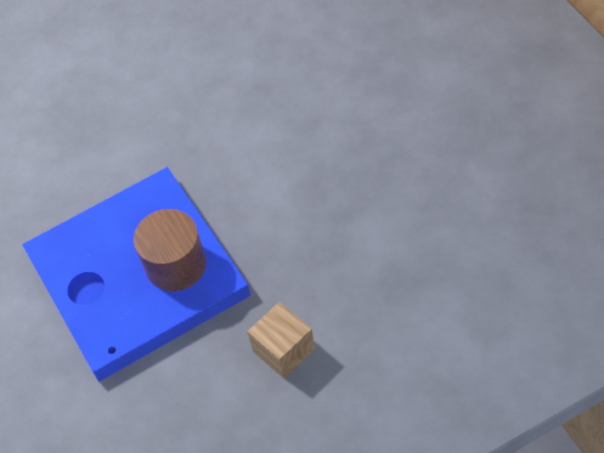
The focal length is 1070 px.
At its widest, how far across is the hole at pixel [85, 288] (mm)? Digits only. 33
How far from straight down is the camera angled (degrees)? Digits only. 33
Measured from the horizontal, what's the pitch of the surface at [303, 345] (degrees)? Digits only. 89
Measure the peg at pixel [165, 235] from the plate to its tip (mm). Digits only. 46
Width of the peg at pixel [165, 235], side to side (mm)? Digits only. 53
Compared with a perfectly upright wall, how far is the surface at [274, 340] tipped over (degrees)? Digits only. 90
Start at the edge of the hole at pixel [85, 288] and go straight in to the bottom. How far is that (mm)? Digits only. 12
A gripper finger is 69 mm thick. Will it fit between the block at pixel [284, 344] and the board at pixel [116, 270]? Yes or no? No.
